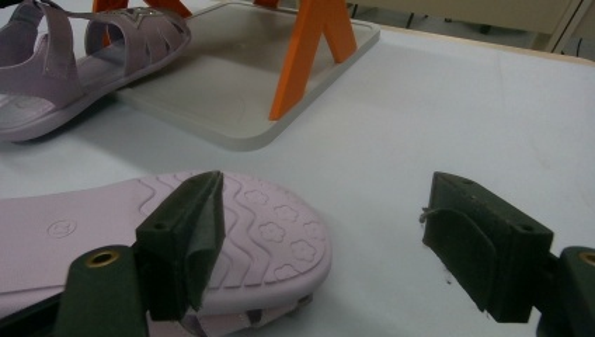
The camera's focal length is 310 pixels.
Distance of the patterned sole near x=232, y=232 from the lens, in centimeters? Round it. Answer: 12 centimeters, roughly.
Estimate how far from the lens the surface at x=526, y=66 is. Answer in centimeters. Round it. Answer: Close to 31 centimeters.
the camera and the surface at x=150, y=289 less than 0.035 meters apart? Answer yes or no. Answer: no
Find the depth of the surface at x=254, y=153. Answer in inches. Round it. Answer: Estimated at 9 inches.
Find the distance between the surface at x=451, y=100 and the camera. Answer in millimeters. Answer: About 263 millimeters from the camera.
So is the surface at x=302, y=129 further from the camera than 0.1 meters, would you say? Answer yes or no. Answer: yes
